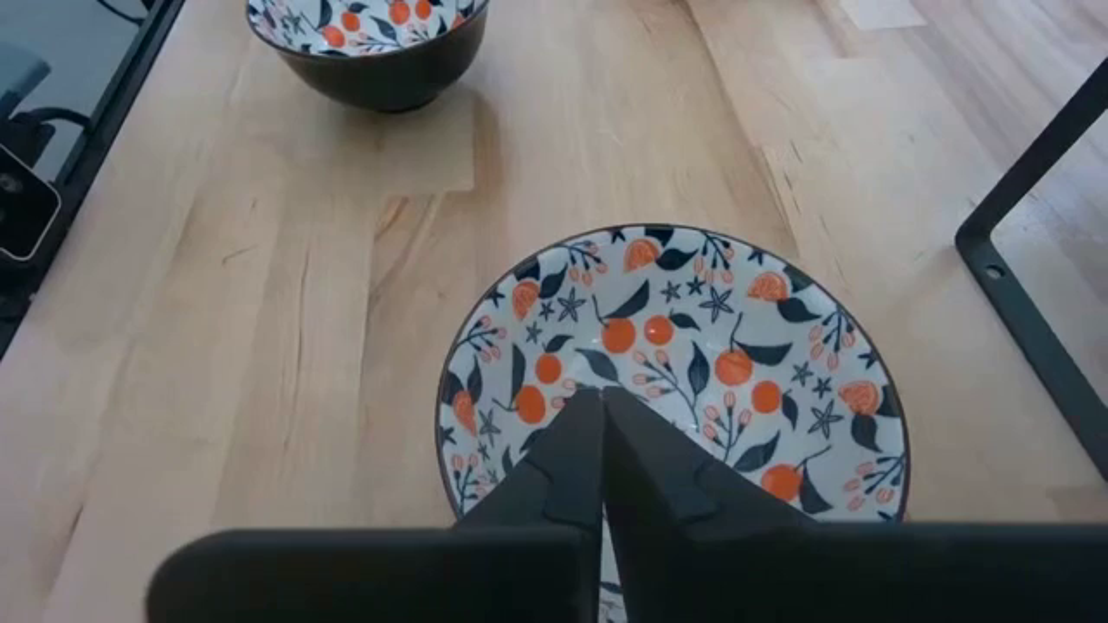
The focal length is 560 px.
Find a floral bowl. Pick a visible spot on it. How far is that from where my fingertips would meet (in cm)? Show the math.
Where the fingertips would meet: pixel (604, 411), depth ≈ 10.9 cm
Floral bowl: pixel (660, 310), depth ≈ 19.3 cm
Ahead = object depth − fingertip depth = 19.3 − 10.9 = 8.4 cm
Right of the fingertips ≈ 2.7 cm
Down from the fingertips ≈ -2.0 cm
Distance = √(ahead² + right² + down²) = √(8.4² + 2.7² + (-2.0)²) = 9.0 cm
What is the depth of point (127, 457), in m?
0.202
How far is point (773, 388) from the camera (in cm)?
18.0
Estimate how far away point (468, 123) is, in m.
0.297
